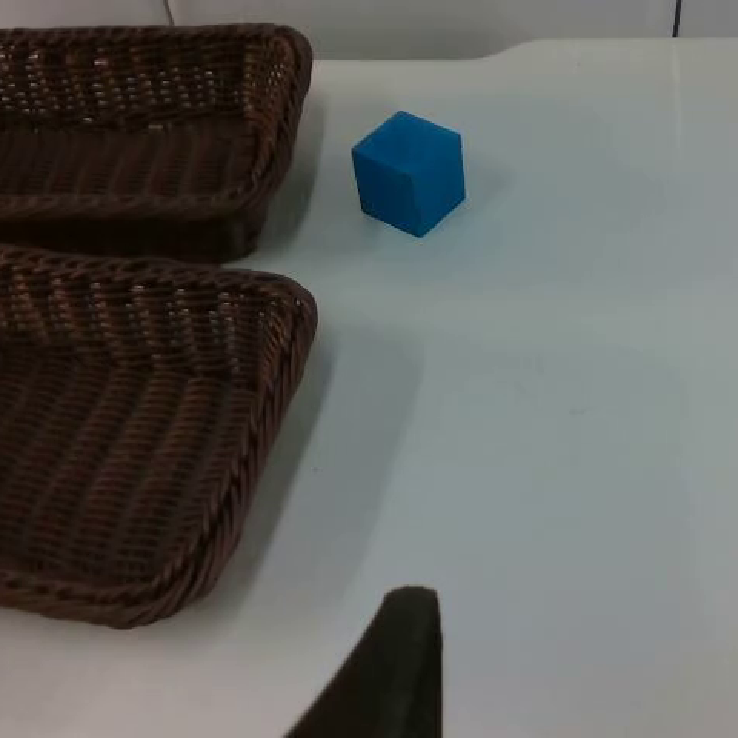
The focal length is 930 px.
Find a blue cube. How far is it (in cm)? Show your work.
Position in the image: (408, 171)
Opposite edges: (353, 151), (464, 195)
Span in the image = √((464 − 353)² + (195 − 151)²) = 119 px
True span ≈ 7.7 cm
Distance from the camera = focal length × true span ÷ span in the image = 930 × 7.7 ÷ 119 = 60.2 cm
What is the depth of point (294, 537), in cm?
44.9
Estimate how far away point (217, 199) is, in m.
0.52
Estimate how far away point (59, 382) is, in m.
0.51
